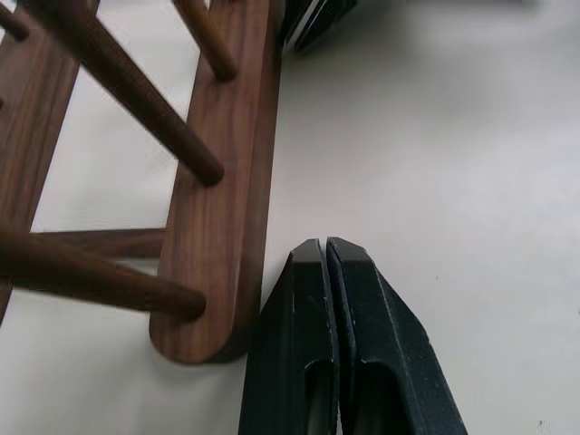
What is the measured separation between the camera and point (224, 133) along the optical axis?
0.102 meters

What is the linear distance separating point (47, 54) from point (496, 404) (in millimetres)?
207

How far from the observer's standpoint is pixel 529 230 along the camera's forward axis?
0.310ft

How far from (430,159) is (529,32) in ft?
0.198

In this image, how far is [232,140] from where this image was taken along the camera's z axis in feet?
0.330

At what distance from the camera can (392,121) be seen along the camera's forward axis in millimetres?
115

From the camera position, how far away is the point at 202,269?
86mm

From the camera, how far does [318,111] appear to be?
123 millimetres

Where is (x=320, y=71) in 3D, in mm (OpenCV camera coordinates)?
(11, -54, 128)

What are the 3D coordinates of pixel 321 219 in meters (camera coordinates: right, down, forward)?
(0.010, 0.000, 0.108)

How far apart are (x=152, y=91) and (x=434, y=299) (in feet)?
0.272

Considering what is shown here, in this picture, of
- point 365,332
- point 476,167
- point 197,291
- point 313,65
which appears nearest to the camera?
point 365,332

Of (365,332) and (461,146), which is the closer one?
(365,332)

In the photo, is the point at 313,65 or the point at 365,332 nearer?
the point at 365,332

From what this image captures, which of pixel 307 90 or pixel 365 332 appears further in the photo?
pixel 307 90

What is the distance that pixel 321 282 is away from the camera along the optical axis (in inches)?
2.85

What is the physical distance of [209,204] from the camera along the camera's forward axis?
0.094 metres

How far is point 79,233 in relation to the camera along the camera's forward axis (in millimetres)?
129

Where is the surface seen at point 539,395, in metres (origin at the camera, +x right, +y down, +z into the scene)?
(0.057, 0.040, 0.080)

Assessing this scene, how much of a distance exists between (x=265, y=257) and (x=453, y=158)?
0.064 meters

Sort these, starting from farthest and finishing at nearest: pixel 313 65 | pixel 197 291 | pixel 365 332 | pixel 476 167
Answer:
pixel 313 65
pixel 476 167
pixel 197 291
pixel 365 332

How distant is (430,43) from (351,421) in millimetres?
122

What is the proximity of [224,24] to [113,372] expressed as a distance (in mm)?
116
